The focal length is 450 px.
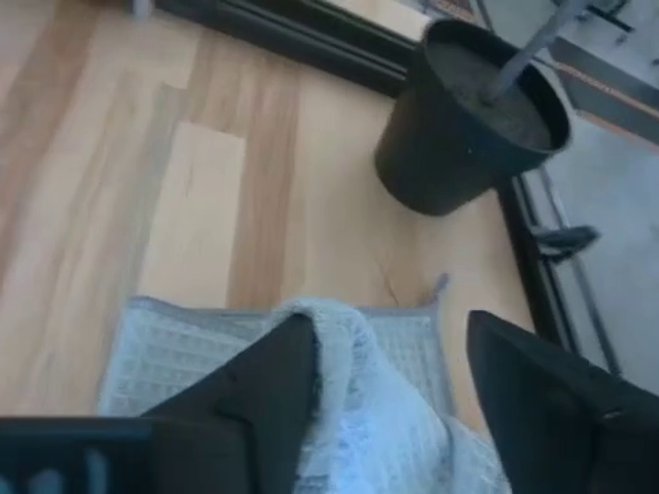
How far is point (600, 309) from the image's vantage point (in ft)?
5.897

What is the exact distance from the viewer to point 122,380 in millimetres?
198

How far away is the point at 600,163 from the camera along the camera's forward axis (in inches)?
97.17

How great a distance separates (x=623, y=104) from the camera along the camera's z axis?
3.087 metres

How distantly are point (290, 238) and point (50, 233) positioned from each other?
0.124 meters

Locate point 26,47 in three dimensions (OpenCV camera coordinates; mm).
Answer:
(-178, -118, 269)

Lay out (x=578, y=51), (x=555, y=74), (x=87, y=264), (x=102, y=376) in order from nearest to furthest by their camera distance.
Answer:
1. (x=102, y=376)
2. (x=87, y=264)
3. (x=555, y=74)
4. (x=578, y=51)

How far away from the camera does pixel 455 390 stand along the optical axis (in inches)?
10.52

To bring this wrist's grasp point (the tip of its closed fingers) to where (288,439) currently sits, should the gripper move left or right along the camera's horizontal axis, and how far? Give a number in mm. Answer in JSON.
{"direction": "left", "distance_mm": 22}

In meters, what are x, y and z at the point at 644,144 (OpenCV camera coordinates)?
(2.109, -0.684, 2.871)

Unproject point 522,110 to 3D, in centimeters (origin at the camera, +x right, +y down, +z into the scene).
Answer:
(13.4, -9.5, 30.4)

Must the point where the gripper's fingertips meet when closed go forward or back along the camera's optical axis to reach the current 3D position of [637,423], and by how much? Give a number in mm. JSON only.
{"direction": "back", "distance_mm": 54}

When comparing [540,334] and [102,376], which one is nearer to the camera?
[102,376]

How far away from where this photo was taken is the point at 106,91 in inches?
10.87

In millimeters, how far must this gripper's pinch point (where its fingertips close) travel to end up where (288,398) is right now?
40

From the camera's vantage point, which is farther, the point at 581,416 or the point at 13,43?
the point at 13,43

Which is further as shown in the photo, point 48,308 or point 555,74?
point 555,74

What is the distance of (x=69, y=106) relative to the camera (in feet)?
0.853

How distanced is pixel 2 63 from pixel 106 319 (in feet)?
0.540

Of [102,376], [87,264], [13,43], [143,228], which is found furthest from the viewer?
[13,43]

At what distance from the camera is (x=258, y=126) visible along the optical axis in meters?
0.314

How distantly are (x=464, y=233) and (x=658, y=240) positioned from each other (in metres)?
2.566

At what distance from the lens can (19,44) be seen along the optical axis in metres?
0.268

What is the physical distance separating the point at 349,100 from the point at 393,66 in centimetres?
6.2

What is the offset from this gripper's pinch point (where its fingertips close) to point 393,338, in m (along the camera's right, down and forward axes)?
(0.023, 0.035, 0.156)

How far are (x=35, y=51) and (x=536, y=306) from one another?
0.373 meters

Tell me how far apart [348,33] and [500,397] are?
0.383 m
